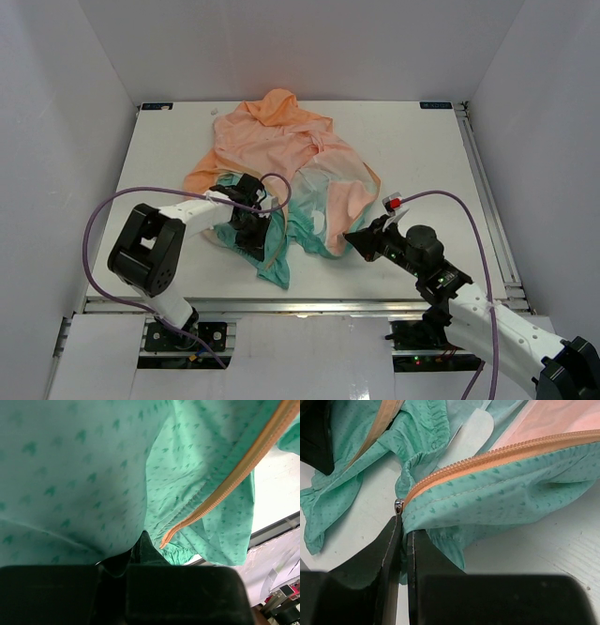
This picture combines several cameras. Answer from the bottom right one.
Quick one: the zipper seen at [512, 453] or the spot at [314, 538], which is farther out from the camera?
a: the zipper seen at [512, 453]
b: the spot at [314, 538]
b
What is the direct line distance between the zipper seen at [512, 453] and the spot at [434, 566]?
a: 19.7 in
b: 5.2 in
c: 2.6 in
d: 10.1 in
c
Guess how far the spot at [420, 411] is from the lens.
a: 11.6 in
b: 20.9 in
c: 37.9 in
a
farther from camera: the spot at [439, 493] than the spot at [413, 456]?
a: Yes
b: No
b
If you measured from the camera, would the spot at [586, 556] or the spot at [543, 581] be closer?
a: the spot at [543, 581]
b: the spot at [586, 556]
a
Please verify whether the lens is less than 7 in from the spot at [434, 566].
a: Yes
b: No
a
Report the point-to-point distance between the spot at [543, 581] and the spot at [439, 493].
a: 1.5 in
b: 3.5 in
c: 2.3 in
b
